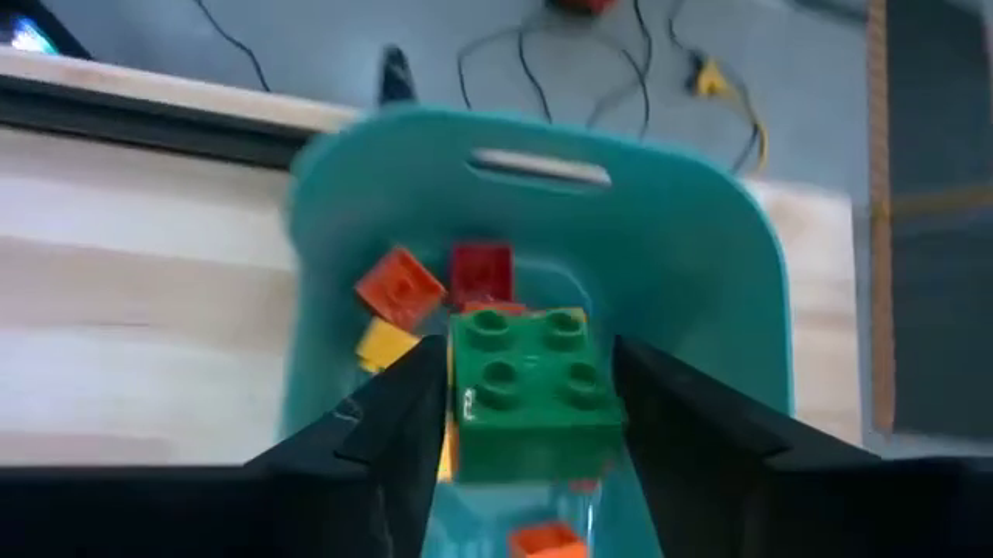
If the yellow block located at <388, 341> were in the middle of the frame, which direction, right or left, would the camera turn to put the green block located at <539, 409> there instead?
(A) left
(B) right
B
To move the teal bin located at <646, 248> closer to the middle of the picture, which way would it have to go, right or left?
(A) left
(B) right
A
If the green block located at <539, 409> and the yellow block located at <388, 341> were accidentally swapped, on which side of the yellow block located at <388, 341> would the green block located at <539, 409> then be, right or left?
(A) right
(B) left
B
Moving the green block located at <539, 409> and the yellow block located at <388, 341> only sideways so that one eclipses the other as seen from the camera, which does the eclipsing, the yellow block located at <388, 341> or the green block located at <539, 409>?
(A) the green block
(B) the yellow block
A
